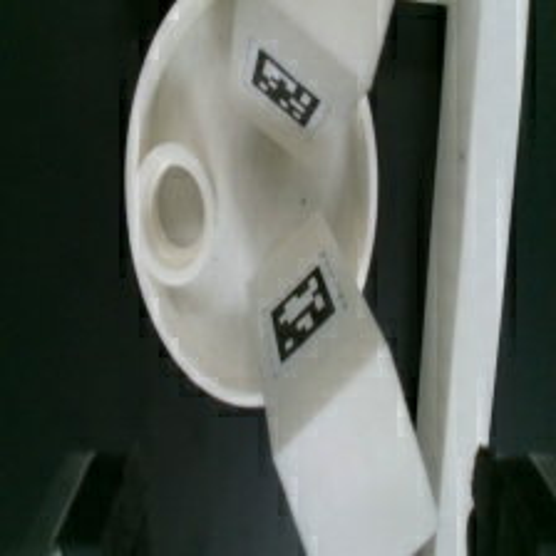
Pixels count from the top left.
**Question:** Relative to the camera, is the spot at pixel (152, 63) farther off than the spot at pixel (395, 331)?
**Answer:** No

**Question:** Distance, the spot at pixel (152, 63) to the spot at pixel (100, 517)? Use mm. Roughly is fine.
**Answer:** 110 mm

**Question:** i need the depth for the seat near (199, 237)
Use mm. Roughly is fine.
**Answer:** 177 mm

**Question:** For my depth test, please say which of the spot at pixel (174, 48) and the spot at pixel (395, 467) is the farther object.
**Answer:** The spot at pixel (174, 48)

